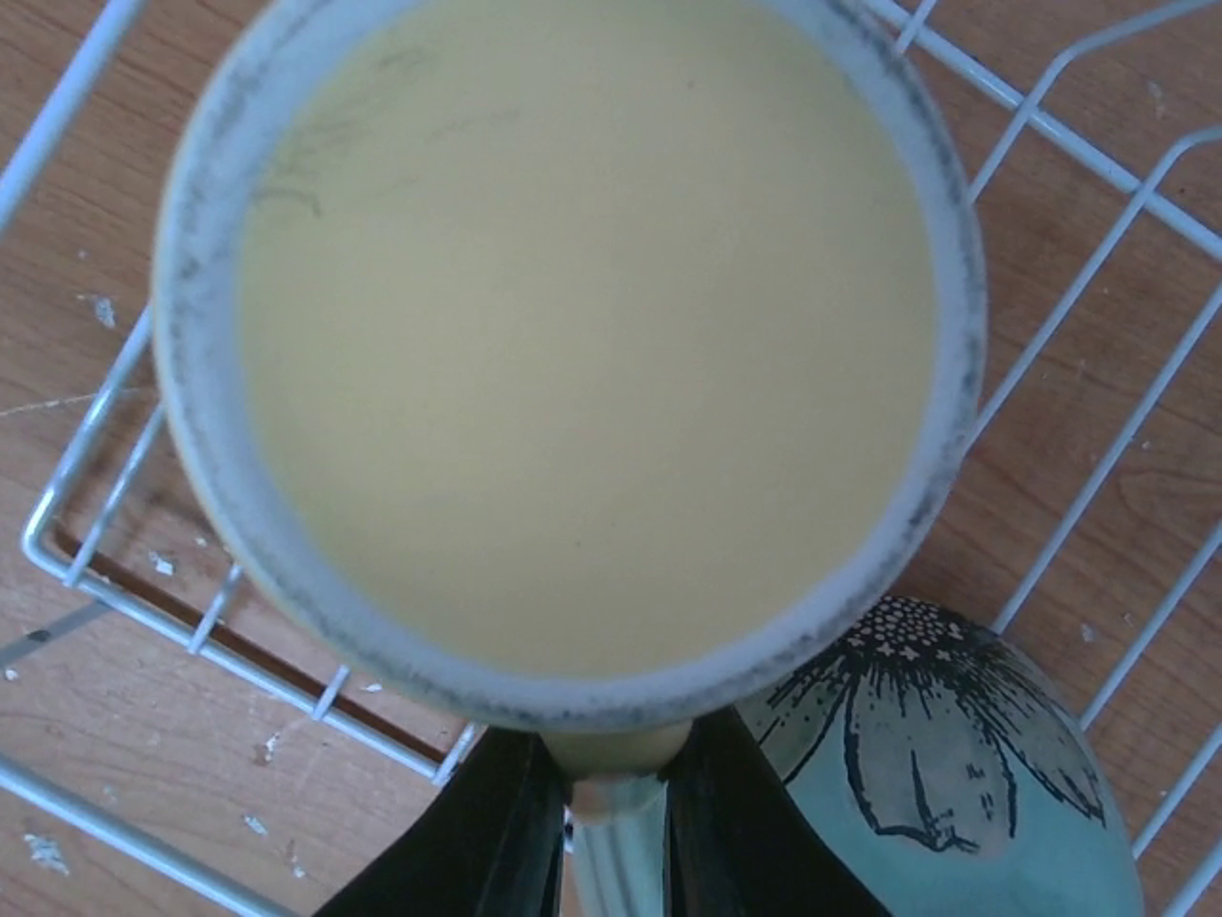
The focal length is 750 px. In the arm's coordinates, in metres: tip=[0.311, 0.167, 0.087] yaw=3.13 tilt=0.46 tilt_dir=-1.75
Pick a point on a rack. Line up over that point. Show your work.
Rack: pixel (69, 568)
Going straight down, the gripper lands at: (621, 709)
Error right in the image ≈ -0.116 m
Error up in the image ≈ 0.007 m
Image right, in the arm's axes = (cos(yaw), sin(yaw)) = (cos(3.13), sin(3.13)) = (-1.000, 0.012)
Image up, in the arm's axes = (-sin(yaw), cos(yaw)) = (-0.012, -1.000)
Move = error right × image right + error up × image up = -0.116 × (-1.000, 0.012) + 0.007 × (-0.012, -1.000) = (0.116, -0.008) m
Target = tip + move = (0.311, 0.167) + (0.116, -0.008) = (0.427, 0.159) m
Distance to move = √(0.116² + (-0.008)²) = 0.116 m
Lined up before moving (within 0.02 m)? 0.116 ≥ 0.02, so no
